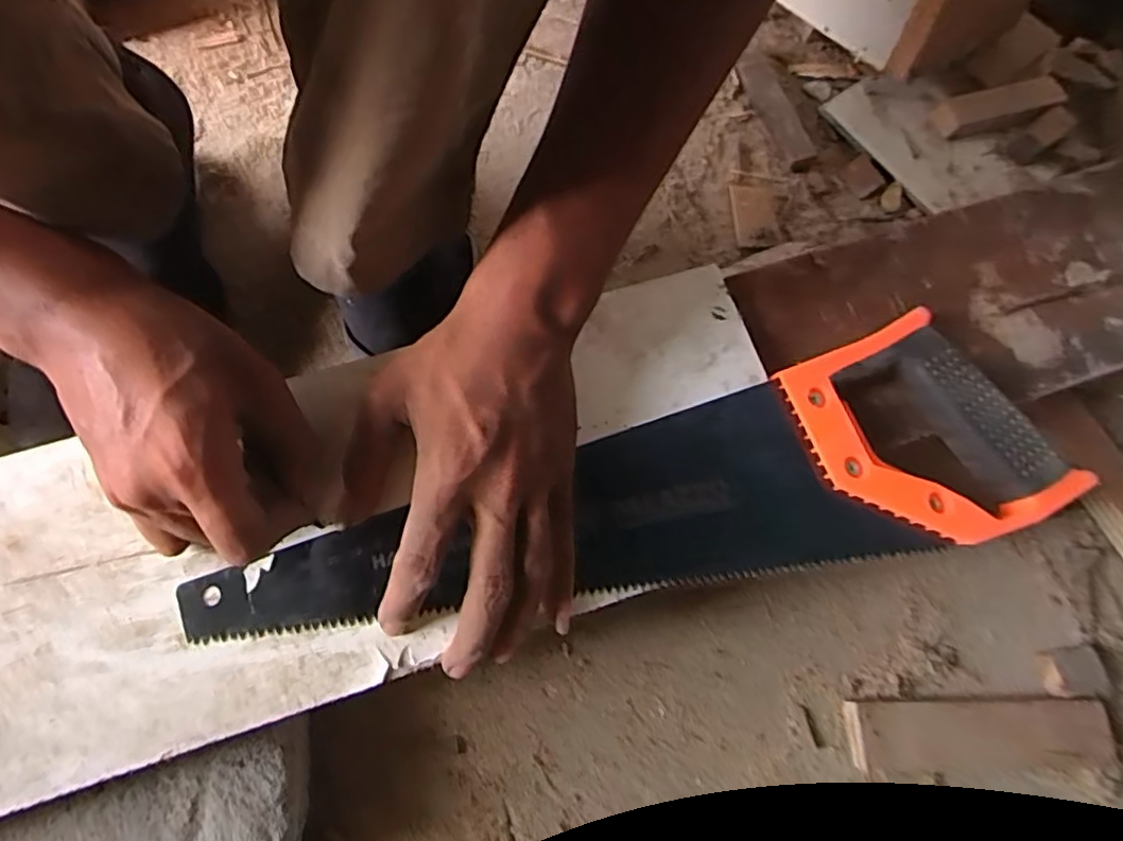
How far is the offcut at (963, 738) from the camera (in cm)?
37.4
